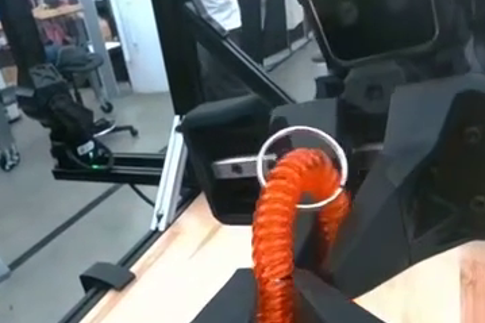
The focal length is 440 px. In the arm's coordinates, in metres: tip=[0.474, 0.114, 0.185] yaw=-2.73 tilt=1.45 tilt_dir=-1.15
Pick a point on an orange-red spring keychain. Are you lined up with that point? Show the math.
Orange-red spring keychain: at (303, 173)
Going straight down, the gripper lands at: (273, 284)
Gap right in the image ≈ 0.012 m
Gap up in the image ≈ 0.024 m
Image right, in the arm's axes = (cos(yaw), sin(yaw)) = (cos(-2.73), sin(-2.73)) = (-0.916, -0.400)
Image up, in the arm's axes = (-sin(yaw), cos(yaw)) = (0.400, -0.916)
Move = gap right × image right + gap up × image up = 0.012 × (-0.916, -0.400) + 0.024 × (0.400, -0.916) = (-0.001, -0.027) m
Goal = tip + move = (0.474, 0.114) + (-0.001, -0.027) = (0.473, 0.087) m
Length of the move = √((-0.001)² + (-0.027)²) = 0.027 m
Lined up (within 0.02 m)? 0.027 ≥ 0.02, so no
